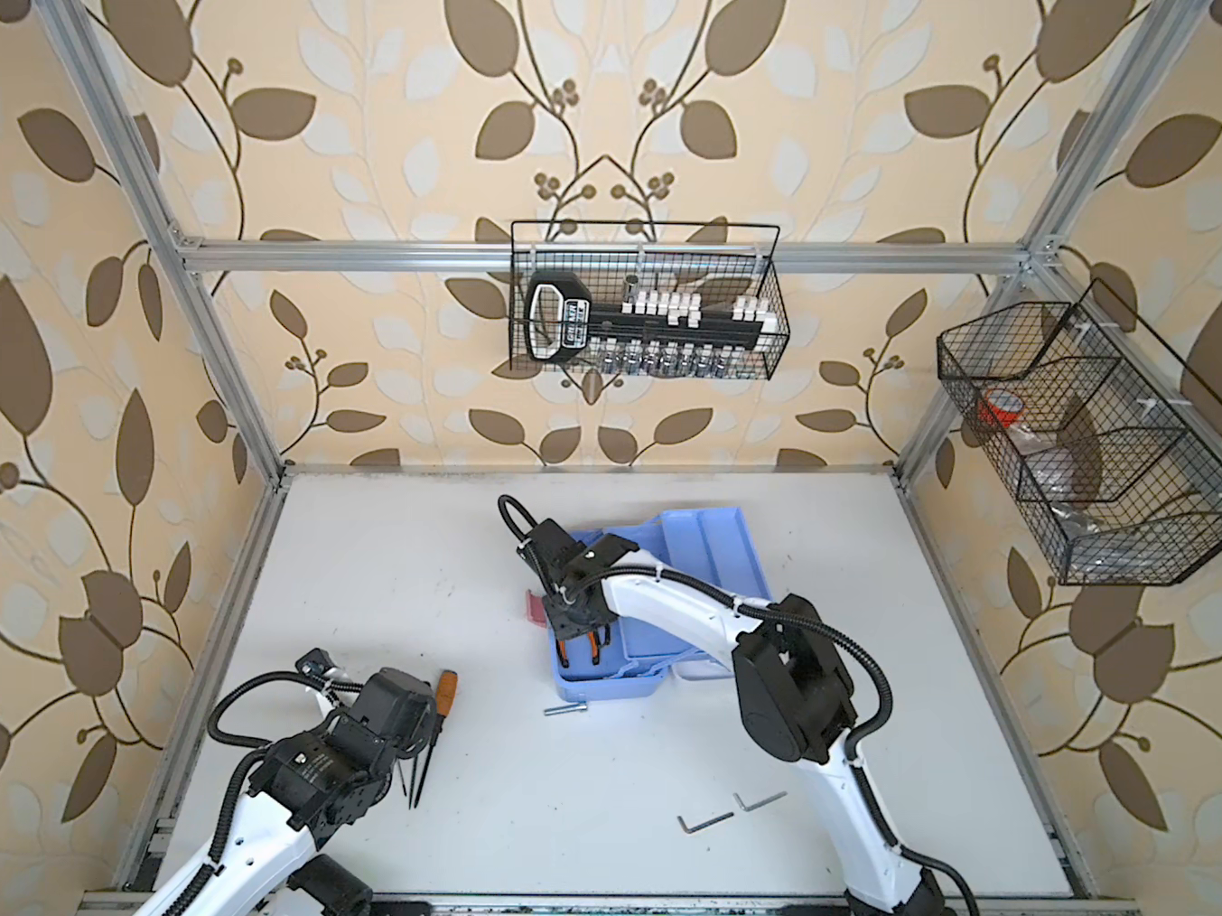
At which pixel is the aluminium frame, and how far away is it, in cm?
(273, 451), 123.0 cm
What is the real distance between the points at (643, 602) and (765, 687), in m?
0.152
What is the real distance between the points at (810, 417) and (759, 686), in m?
0.761
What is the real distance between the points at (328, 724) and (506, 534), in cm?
30.4
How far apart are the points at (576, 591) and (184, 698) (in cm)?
66.8
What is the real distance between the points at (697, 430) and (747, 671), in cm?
71.6
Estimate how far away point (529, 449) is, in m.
1.236
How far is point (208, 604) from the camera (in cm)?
106.9
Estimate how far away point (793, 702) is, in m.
0.580
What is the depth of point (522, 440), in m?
1.219
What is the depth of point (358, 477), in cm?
123.0
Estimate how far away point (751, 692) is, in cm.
57.2
